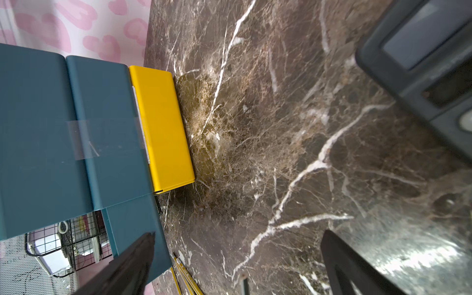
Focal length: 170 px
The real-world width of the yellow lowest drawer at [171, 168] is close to 6.7 centimetres.
